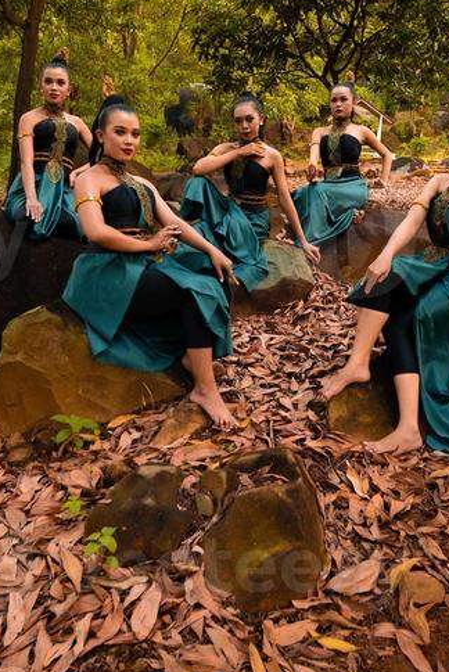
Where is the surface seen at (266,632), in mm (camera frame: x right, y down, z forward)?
(177, 1200, 2723)

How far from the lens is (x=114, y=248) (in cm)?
392

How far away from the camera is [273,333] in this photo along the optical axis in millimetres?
5340

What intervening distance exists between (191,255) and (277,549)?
2.06 m

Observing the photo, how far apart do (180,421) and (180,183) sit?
839 cm

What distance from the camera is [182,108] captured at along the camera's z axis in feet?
77.5

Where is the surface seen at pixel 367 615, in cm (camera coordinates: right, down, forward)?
(61, 116, 278)

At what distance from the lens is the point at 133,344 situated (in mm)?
4206

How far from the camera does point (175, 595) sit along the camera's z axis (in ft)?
9.54

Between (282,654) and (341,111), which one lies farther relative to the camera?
(341,111)

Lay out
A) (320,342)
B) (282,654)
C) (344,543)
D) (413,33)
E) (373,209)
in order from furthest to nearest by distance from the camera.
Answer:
(413,33)
(373,209)
(320,342)
(344,543)
(282,654)

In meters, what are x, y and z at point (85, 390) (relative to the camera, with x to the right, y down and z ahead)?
(-0.91, 0.33, 4.12)

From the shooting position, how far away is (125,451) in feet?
12.8

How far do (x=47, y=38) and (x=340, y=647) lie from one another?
12984 millimetres

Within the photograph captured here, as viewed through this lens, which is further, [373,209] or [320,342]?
[373,209]

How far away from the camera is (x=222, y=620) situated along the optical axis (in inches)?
110

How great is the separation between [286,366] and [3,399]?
2.01m

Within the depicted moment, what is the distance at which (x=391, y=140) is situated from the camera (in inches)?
1013

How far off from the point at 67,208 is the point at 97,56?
1013 centimetres

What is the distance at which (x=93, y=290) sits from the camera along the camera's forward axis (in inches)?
160

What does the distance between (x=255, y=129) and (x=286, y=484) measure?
367 cm

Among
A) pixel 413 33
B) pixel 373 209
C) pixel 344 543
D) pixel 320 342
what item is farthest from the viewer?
pixel 413 33

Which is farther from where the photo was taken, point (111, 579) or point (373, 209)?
point (373, 209)
